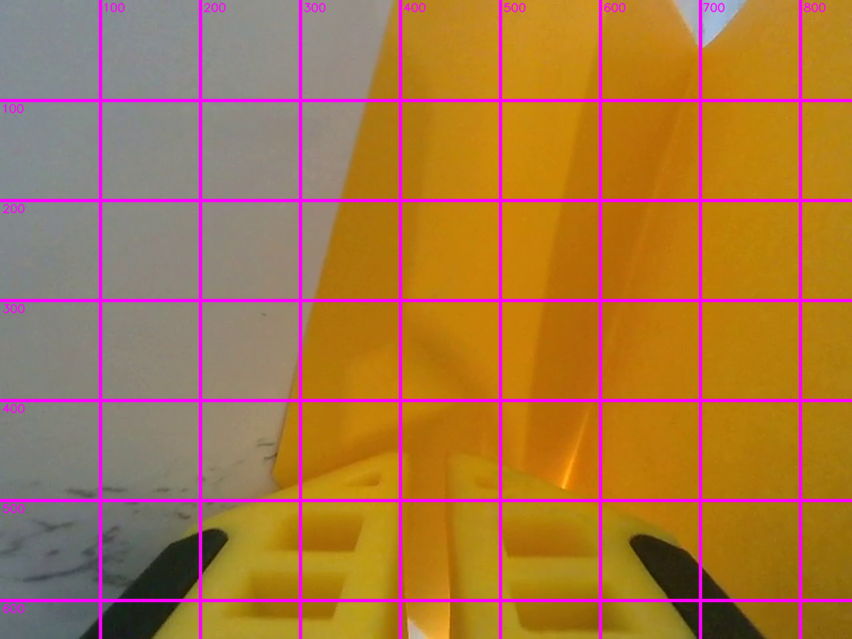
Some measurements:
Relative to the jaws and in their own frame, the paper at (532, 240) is 1.9 cm right, 3.8 cm up and 2.3 cm forward.
